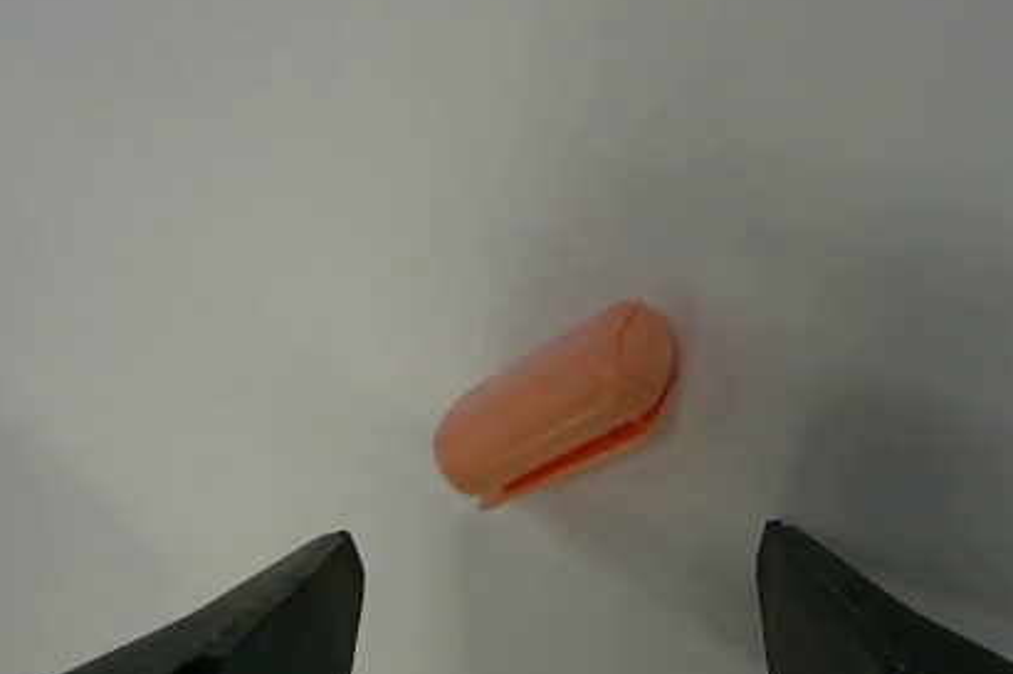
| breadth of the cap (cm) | 2.2 |
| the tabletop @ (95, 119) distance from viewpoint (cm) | 24.0 |
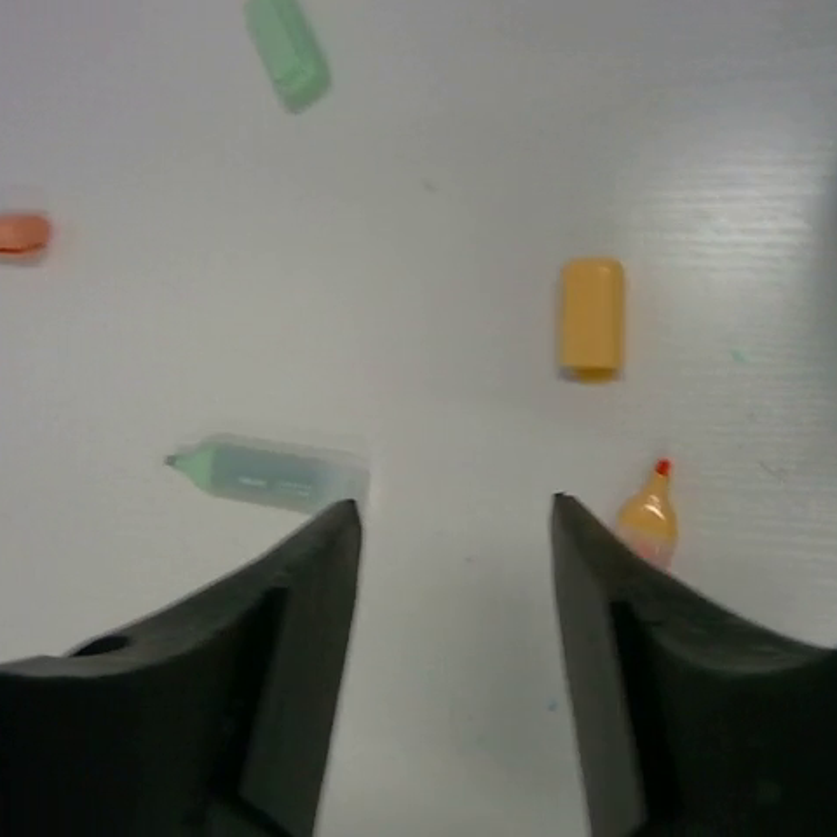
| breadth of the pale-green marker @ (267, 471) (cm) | 2.8 |
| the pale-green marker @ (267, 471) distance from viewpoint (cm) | 30.3 |
